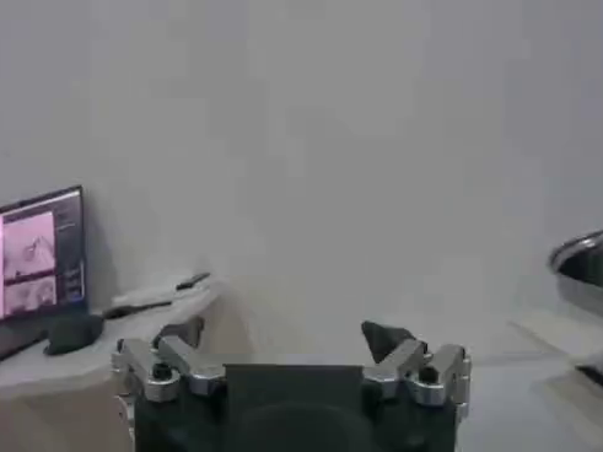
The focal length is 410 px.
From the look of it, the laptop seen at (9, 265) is 77.4cm from the camera.
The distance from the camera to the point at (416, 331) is 67.8cm.
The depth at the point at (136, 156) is 76.6cm.
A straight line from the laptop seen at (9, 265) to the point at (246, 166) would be 53.7cm long.
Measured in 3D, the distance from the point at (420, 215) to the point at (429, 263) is 7.8cm.
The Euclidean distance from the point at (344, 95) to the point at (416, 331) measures 40.3cm.
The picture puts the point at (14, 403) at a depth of 85.3cm.
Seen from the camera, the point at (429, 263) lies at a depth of 66.6cm.
